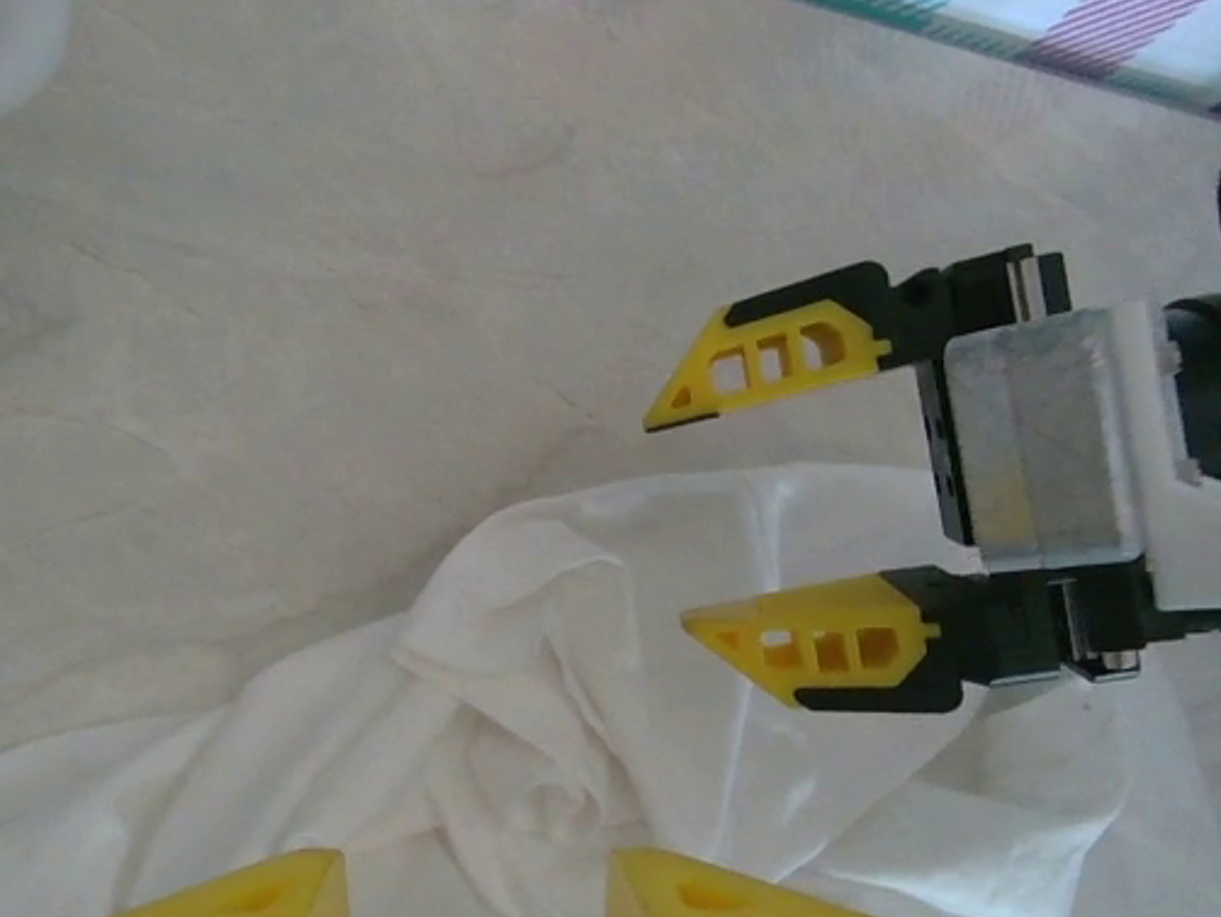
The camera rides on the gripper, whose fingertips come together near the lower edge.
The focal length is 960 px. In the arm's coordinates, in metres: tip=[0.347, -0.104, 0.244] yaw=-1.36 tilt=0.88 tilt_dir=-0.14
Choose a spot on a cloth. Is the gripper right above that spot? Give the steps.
Cloth: pixel (519, 728)
Going straight down, the gripper lands at: (184, 892)
Offset right in the picture: about 0.092 m
Offset up in the picture: about 0.048 m
Picture right, in the arm's axes = (cos(yaw), sin(yaw)) = (cos(-1.36), sin(-1.36)) = (0.209, -0.978)
Picture up, in the arm's axes = (-sin(yaw), cos(yaw)) = (0.978, 0.209)
Move = offset right * picture right + offset up * picture up = 0.092 * (0.209, -0.978) + 0.048 * (0.978, 0.209) = (0.066, -0.080) m
Goal = tip + move = (0.347, -0.104) + (0.066, -0.080) = (0.413, -0.184) m
Distance to move = sqrt(0.066^2 + (-0.080)^2) = 0.104 m
Lined up (within 0.02 m)? 0.104 >= 0.02, so no
